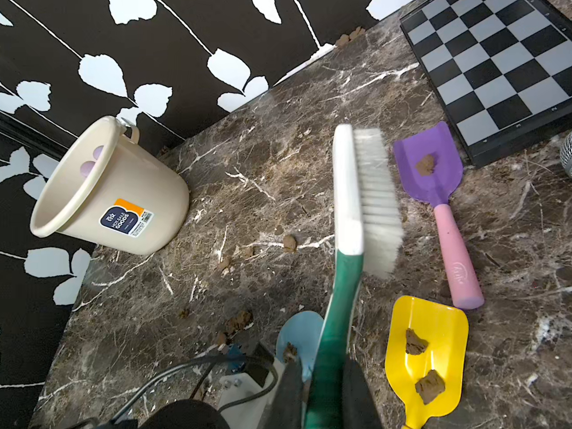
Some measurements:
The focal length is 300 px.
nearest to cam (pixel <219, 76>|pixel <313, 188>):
pixel <313, 188>
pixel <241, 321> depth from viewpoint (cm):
41.9
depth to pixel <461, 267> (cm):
25.8
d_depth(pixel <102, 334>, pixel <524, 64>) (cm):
34.2
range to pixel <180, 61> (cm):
65.3
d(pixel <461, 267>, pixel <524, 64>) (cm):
22.5
